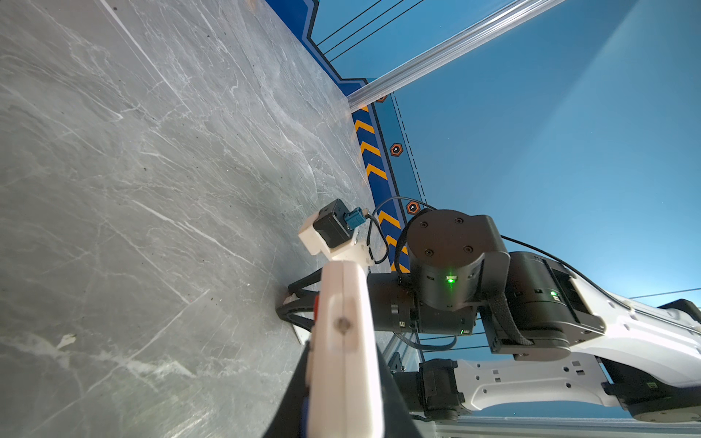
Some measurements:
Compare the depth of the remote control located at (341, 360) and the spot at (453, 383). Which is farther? spot at (453, 383)
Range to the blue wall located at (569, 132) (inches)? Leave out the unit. 25.5
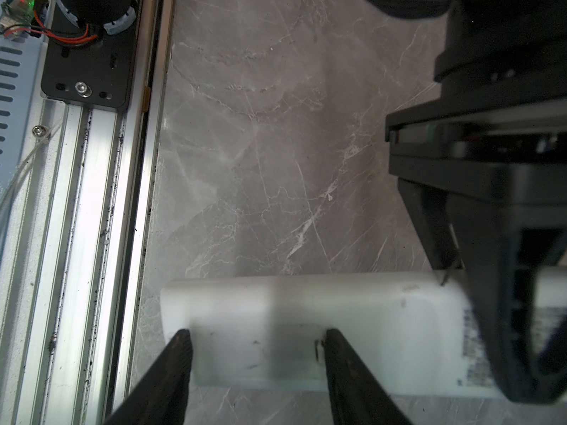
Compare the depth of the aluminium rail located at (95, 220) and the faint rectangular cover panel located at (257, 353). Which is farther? aluminium rail
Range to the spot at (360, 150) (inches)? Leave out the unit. 12.5
